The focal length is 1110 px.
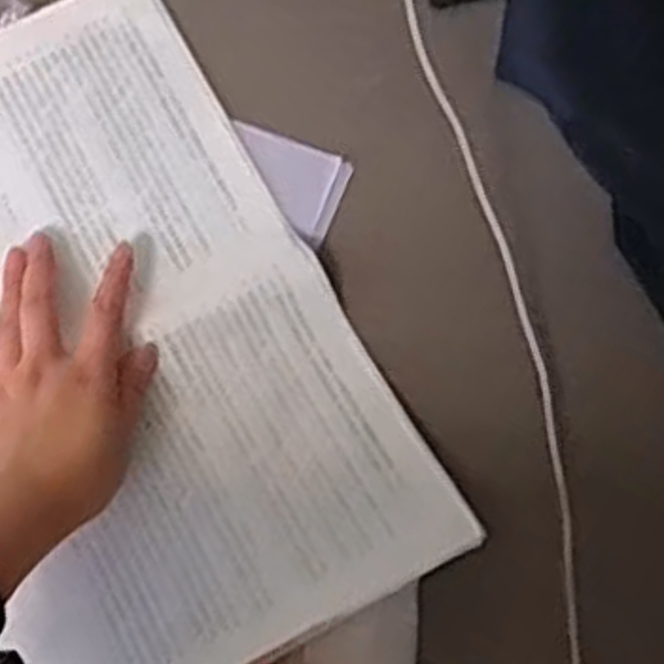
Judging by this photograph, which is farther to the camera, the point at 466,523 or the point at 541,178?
the point at 541,178

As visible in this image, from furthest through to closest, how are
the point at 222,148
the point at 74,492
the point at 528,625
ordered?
1. the point at 222,148
2. the point at 528,625
3. the point at 74,492

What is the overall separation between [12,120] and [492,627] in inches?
16.05

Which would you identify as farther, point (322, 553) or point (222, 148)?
point (222, 148)

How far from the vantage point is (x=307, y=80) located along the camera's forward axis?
27.10 inches

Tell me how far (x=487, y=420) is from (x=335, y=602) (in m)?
0.14

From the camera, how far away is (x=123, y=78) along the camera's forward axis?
0.68 meters

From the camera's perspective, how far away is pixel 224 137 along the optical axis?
0.68 meters

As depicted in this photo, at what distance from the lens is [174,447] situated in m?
0.63

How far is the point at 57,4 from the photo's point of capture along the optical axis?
2.253 feet

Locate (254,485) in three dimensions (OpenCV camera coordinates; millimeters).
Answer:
(-43, 85, 616)

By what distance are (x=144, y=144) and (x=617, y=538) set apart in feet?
1.16

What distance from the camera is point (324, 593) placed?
57.8 centimetres

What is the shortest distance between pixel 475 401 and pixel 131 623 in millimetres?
225

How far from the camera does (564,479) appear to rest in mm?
616

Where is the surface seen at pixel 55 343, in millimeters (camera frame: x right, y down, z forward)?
(-151, 6, 598)

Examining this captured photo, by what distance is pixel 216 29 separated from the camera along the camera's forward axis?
0.69m

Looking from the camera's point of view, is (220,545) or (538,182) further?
(538,182)

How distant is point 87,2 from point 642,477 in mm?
435

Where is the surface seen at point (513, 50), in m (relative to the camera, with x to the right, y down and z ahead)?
(0.071, -0.111, 0.445)

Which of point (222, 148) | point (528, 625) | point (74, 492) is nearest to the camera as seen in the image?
point (74, 492)

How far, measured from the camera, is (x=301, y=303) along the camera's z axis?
64.4 centimetres

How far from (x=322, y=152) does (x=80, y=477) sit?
25.1 cm
